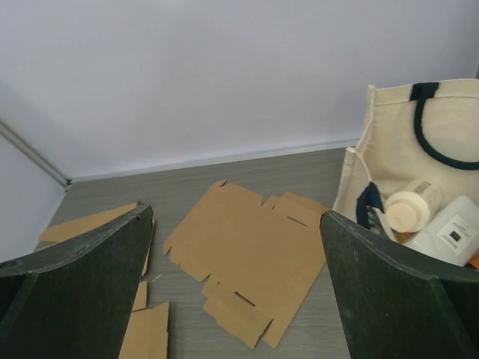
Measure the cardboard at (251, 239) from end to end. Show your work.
Actual size ~ 28.6 cm
Edge pixels: (209, 314), (276, 197)
Apparent size = sqrt((276 - 209)**2 + (314 - 197)**2) = 135 px
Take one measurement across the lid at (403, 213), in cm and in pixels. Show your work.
Actual size ~ 4.8 cm
Edge pixels: (403, 200), (403, 232)
Apparent size = 232 - 200 = 32 px
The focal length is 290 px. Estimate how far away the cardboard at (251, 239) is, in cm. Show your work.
Distance = focal length * actual size / apparent size = 290 * 28.6 / 135 = 61.4 cm
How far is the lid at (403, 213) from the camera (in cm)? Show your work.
Distance = focal length * actual size / apparent size = 290 * 4.8 / 32 = 43.5 cm
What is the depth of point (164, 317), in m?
0.579
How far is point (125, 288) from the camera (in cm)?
11.8
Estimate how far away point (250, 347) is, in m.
0.505
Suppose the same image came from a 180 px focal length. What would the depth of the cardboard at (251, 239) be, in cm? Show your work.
Distance = focal length * actual size / apparent size = 180 * 28.6 / 135 = 38.1 cm
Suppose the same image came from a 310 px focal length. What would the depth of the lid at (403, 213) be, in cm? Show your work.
Distance = focal length * actual size / apparent size = 310 * 4.8 / 32 = 46.5 cm
